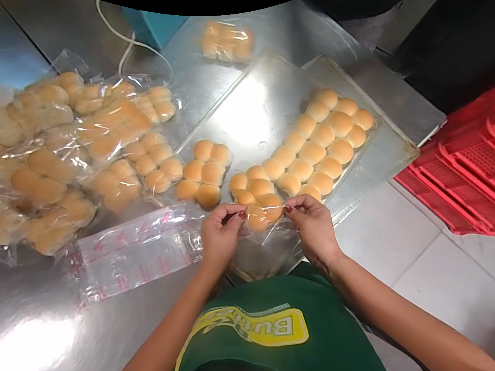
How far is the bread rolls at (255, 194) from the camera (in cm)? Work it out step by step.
Edge pixels: (238, 172), (266, 228)
Physical span ≈ 12.1 cm
Apparent span = √((266 − 238)² + (228 − 172)²) = 63 px
Focal length ≈ 230 px
Distance from the camera = focal length × physical span / apparent span = 230 × 12.1 / 63 = 44.2 cm
